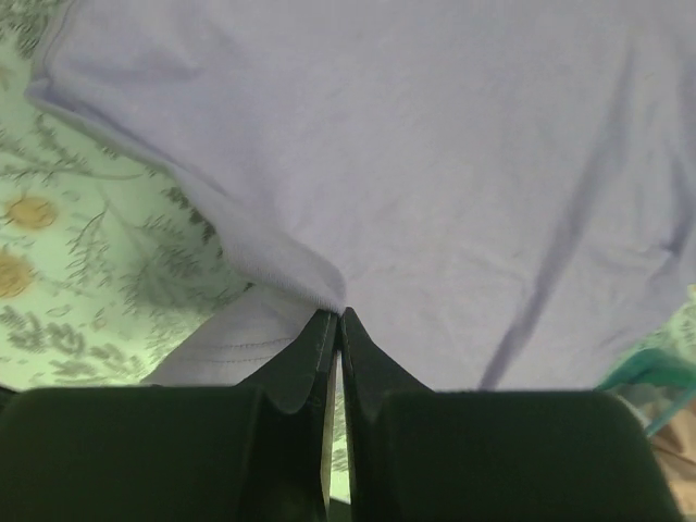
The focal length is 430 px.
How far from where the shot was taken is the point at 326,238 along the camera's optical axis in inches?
11.44

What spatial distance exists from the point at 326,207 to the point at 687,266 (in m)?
0.490

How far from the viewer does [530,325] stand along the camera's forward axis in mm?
433

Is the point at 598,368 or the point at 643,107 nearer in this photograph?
the point at 643,107

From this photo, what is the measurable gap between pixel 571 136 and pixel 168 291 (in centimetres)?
32.5

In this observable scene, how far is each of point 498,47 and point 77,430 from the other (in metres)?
0.317

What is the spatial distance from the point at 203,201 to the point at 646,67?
0.361 meters

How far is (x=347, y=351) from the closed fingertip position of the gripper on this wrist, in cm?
4.9

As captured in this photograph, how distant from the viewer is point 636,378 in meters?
0.558

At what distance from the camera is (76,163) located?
0.697ft

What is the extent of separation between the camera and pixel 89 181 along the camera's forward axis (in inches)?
8.59

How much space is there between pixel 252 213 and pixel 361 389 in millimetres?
194

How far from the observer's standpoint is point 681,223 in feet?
1.518

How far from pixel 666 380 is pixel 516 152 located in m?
0.435

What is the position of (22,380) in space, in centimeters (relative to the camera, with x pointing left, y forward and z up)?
(18.8, 25.0, -6.8)

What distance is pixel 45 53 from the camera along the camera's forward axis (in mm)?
186

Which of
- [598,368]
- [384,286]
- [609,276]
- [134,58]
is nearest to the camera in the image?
[134,58]

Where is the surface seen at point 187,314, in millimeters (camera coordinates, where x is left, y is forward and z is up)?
(98, 274, -32)

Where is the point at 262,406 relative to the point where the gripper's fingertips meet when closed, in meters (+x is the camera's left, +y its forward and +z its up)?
(0.005, -0.113, 0.006)

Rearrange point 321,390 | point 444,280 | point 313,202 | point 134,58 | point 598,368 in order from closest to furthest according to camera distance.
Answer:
point 321,390
point 134,58
point 313,202
point 444,280
point 598,368

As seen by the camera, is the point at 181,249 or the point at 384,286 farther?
the point at 384,286

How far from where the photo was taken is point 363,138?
0.269 metres

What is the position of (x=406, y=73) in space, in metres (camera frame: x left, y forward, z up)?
(-0.041, 0.261, 0.118)

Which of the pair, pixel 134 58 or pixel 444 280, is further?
pixel 444 280

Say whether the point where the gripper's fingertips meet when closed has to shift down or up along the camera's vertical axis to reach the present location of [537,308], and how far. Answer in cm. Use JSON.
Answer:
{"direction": "down", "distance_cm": 2.5}

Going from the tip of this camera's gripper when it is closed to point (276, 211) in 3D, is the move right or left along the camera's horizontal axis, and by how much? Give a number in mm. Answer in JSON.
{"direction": "left", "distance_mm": 38}

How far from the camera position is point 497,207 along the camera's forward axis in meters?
0.342
